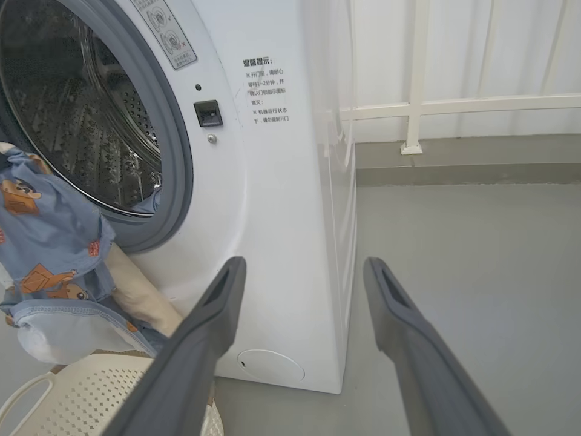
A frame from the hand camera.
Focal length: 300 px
The surface at (331, 280) — depth? (Unit: cm) Roughly is fine. Tell me briefly. Answer: Relative to the camera, the surface at (331, 280) sits at a depth of 31 cm.
If I'm looking through this camera, how far away is the surface at (309, 168)? (Unit: cm) Roughly is fine. Tell me briefly. Answer: Looking through the camera, the surface at (309, 168) is about 24 cm away.
How much distance lies between the surface at (456, 112) and the surface at (400, 212), point to point? (Unit: cm) Roughly is fine. Tell me briefly. Answer: The surface at (456, 112) and the surface at (400, 212) are 43 cm apart.
